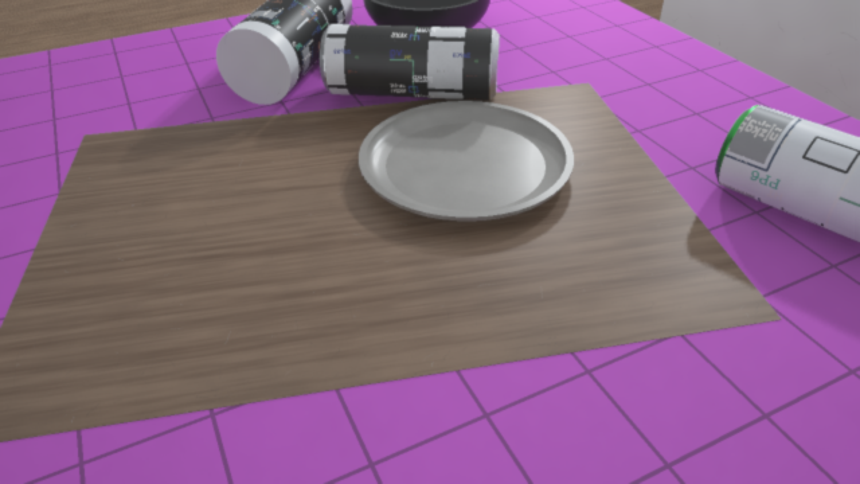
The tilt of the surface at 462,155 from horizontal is 0°.
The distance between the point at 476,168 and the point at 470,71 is 8.9 centimetres.
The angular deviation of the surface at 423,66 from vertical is 19°.
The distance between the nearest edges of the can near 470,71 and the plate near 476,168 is 0.8 centimetres.
